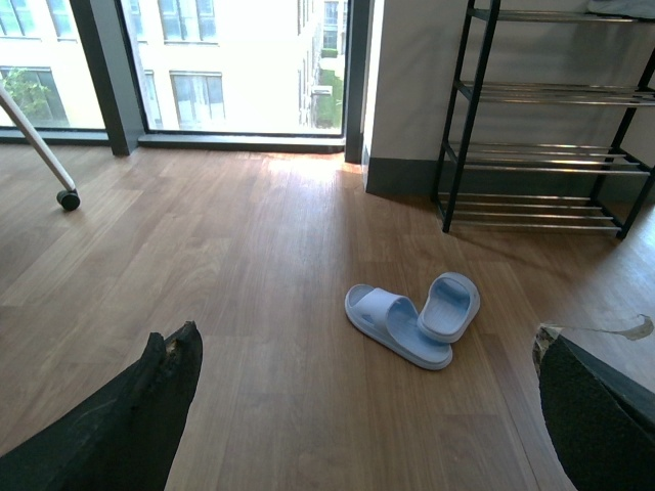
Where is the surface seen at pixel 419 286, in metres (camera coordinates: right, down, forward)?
(0.203, 0.080, 0.898)

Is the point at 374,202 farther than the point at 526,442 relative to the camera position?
Yes

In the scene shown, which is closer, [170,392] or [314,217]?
[170,392]

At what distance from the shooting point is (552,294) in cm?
87.0

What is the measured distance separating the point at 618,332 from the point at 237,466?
28.22 inches

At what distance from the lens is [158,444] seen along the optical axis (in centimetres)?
7.9

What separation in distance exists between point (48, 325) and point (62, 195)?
1.841ft

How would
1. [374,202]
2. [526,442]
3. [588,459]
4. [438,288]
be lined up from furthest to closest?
1. [374,202]
2. [438,288]
3. [526,442]
4. [588,459]

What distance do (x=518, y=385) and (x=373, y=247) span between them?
0.468 metres

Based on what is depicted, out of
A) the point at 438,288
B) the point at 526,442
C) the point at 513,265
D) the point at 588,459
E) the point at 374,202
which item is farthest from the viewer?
the point at 374,202

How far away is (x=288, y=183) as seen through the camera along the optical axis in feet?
4.452

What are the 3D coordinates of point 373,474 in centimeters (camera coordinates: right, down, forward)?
(6.5, 31.3, 56.7)

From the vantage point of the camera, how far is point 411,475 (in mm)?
567

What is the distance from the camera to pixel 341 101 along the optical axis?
5.371ft

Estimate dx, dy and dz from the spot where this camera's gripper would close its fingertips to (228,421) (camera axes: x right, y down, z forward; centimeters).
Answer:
(-16.1, 24.4, 52.8)

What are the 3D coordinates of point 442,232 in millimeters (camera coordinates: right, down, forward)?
(309, -48, 1090)

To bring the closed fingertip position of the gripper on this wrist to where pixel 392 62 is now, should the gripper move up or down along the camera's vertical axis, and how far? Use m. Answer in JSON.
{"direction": "up", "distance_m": 0.521}

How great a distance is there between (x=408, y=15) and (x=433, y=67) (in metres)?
0.142

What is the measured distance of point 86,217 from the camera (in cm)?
116.9

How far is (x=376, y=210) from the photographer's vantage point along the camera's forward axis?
1.198m

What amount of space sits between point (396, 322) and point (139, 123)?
1.391 m

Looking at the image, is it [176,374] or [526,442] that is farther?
[526,442]

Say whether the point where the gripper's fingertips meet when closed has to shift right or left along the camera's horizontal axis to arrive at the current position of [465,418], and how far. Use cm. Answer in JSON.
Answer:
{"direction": "right", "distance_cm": 20.8}

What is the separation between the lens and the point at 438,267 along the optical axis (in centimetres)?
95.4

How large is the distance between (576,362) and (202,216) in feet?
3.839

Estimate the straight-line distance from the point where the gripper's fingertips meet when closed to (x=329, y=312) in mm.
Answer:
733

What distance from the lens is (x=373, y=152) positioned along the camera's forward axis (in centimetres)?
122.4
